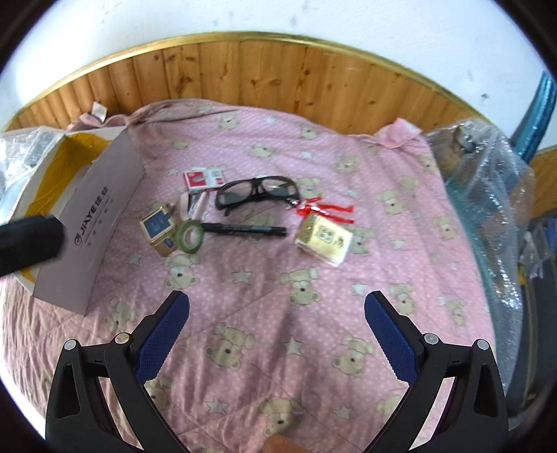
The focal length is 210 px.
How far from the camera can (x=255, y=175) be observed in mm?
393

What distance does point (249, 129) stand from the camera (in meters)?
0.427

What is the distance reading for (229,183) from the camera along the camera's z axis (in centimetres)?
35.5

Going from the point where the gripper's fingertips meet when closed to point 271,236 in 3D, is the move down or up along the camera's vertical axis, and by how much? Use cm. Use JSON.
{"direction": "up", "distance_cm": 2.8}

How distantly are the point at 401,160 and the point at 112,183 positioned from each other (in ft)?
1.988

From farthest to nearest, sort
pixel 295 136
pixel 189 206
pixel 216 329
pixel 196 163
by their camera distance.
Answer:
pixel 295 136 > pixel 196 163 > pixel 189 206 > pixel 216 329

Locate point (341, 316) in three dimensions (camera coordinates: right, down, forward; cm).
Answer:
(9.2, 12.1, 27.4)

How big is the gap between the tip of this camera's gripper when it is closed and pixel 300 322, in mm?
165

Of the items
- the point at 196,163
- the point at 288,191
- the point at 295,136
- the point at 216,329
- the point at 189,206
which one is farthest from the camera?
the point at 295,136

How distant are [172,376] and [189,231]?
210 millimetres

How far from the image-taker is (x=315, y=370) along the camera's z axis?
0.233 metres

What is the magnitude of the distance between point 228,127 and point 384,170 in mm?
358

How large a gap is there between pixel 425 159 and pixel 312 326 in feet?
1.505

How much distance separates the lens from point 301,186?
1.264 ft

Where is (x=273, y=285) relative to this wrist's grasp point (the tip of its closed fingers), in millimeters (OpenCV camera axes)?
(-5, 39, 162)

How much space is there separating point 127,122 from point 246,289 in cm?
53.9

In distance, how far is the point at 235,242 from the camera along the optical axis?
1.051 ft

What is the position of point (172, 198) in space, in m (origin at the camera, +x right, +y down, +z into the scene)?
(-0.185, -0.057, 0.350)

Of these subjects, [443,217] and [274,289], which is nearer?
[274,289]

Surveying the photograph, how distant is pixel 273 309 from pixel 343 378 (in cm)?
14.1

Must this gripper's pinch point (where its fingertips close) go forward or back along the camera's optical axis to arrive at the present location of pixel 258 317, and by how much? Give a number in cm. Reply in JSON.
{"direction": "forward", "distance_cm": 13.6}

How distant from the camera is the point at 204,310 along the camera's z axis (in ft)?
0.867

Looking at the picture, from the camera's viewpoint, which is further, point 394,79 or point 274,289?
point 394,79

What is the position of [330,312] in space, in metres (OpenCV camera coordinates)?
(0.077, 0.113, 0.277)

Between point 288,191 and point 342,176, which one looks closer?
point 288,191

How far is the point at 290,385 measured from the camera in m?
0.220

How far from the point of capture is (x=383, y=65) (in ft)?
1.017
